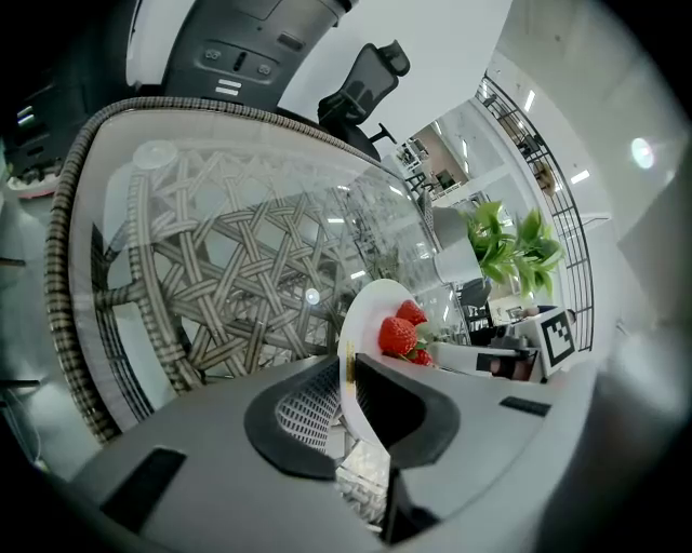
1. The point at <354, 172> is further than the strawberries at <399, 331> by how much?
A. 119 millimeters B. 186 millimeters C. 291 millimeters D. 76 millimeters
A. 119 millimeters
2. The plate at <368, 312> is how far from the camera?
A. 34 millimeters B. 135 millimeters C. 85 millimeters D. 54 millimeters
B. 135 millimeters
3. From the camera, how far is the point at <424, 172>?
A. 1101 millimeters B. 602 millimeters C. 329 millimeters D. 2014 millimeters
D. 2014 millimeters
